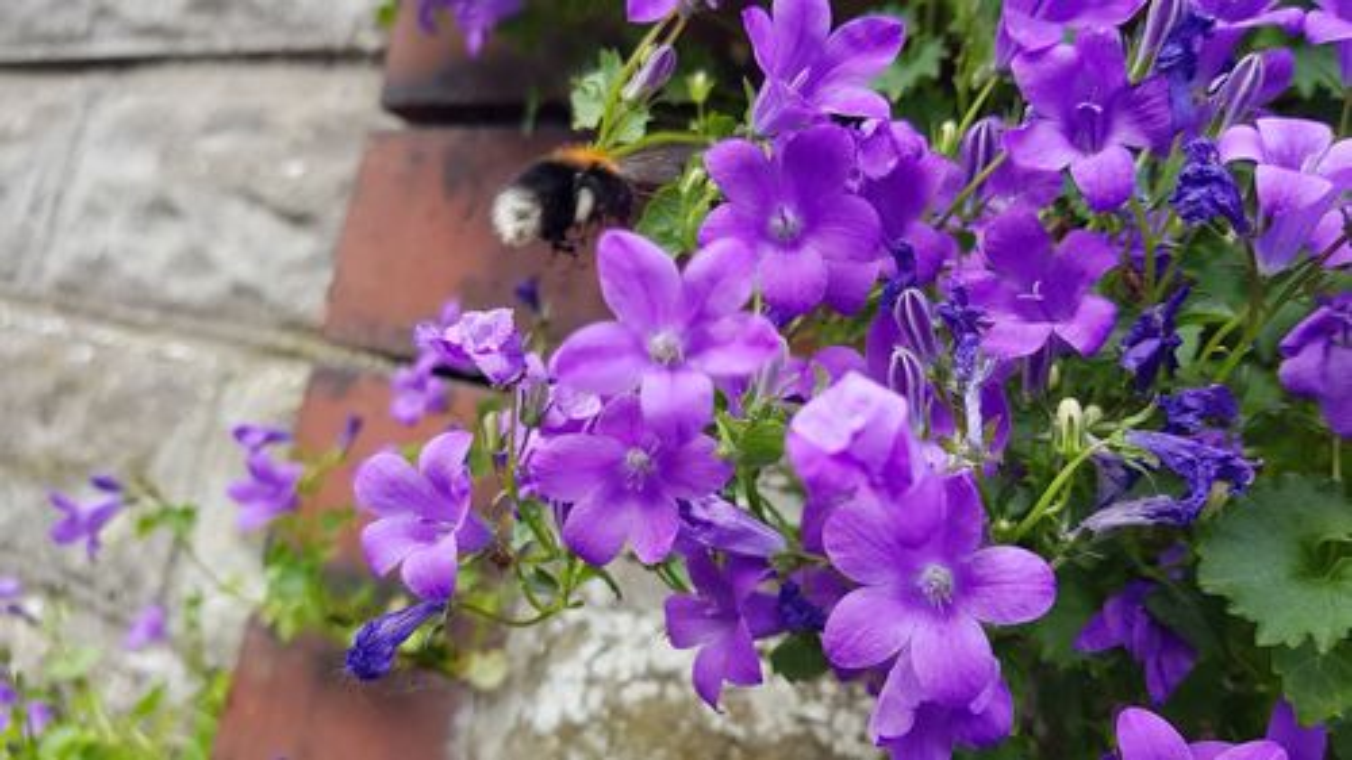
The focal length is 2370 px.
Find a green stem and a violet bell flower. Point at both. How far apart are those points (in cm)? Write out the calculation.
Green stem: at (1053, 490), depth ≈ 27.0 cm
Violet bell flower: at (928, 593), depth ≈ 26.2 cm
Difference in the image plane ≈ 1.9 cm
Depth difference = 27.0 − 26.2 = 0.8 cm
Total distance = √(difference in the image plane² + depth difference²) = √(1.9² + 0.8²) = 2.1 cm
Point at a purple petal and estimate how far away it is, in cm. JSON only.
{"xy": [639, 282], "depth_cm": 26.2}
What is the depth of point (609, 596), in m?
0.394
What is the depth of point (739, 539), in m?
0.288
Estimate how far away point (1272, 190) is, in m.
0.279
